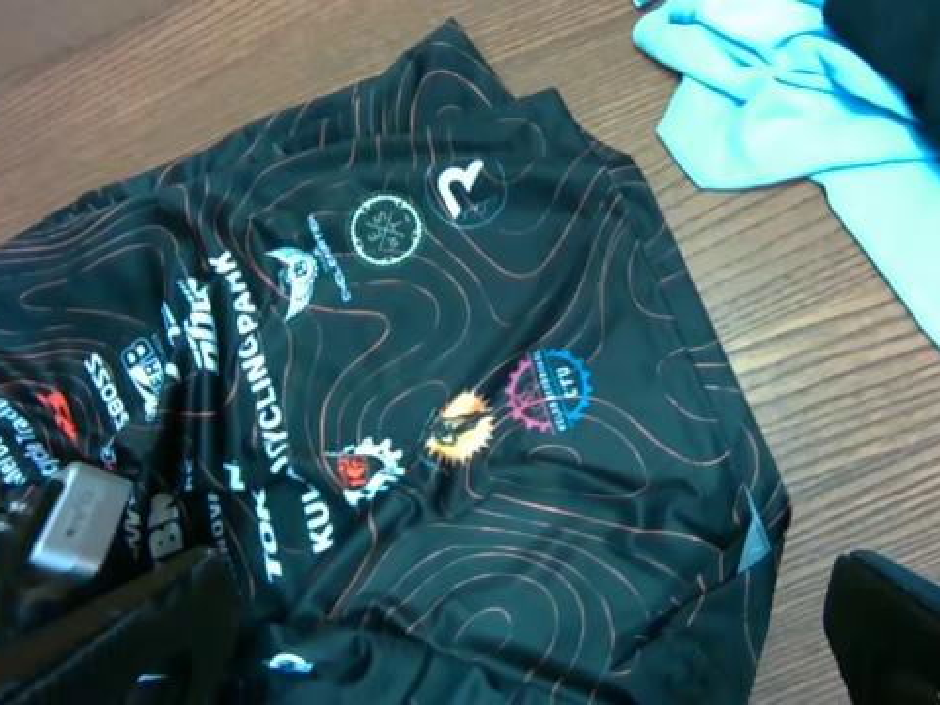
> How far does the TCP still need to travel forward to reach the level of the jersey at (351, 326)?
a. 10.4cm
b. 24.7cm
c. 16.0cm
b. 24.7cm
> Does the jersey at (351, 326) appear on the right-hand side relative to the gripper?
a. Yes
b. No
b. No
